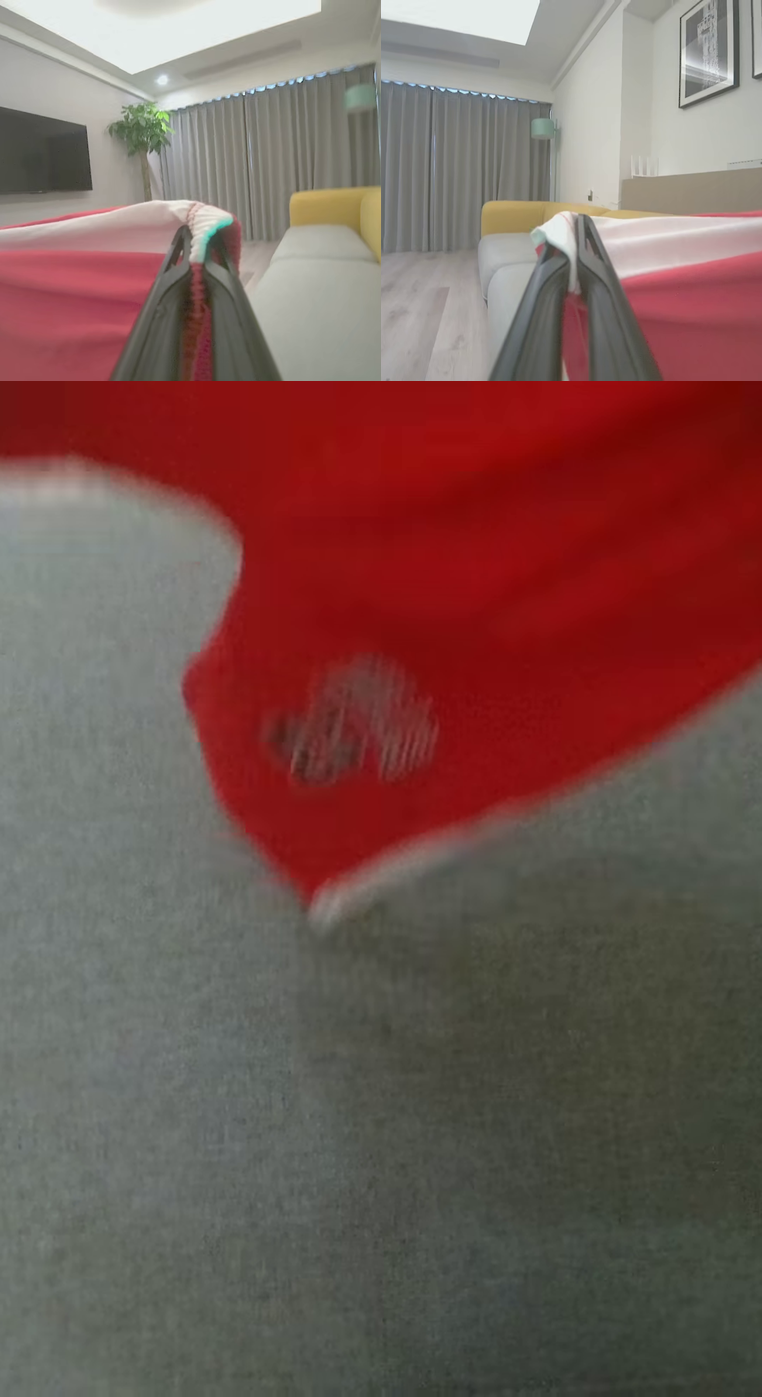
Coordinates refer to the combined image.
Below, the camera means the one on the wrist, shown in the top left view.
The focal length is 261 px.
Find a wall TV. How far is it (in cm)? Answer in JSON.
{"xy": [21, 153], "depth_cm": 222.2}
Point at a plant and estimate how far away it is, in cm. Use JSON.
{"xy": [141, 132], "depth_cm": 326.4}
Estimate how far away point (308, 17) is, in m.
2.531
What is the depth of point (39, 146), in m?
2.380
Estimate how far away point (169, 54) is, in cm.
301.9
